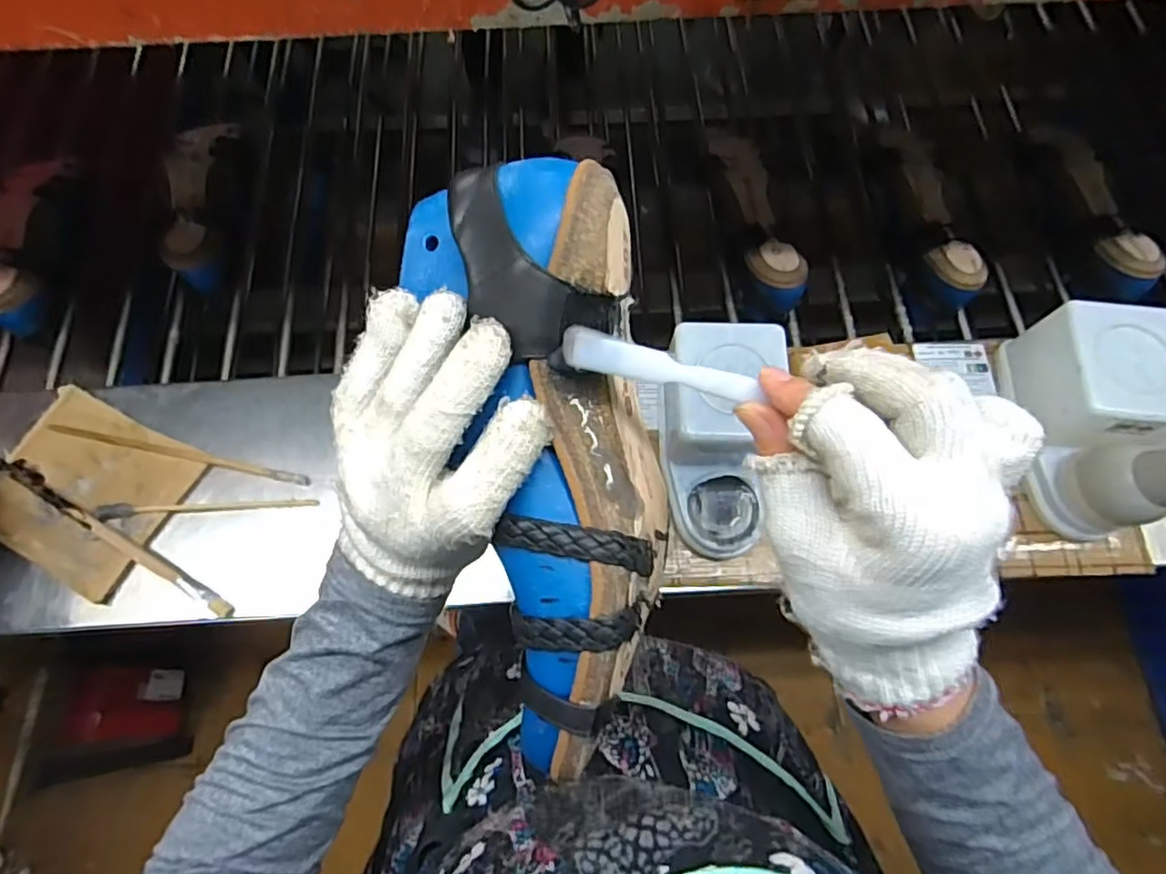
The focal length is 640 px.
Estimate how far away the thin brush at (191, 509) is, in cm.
61.5
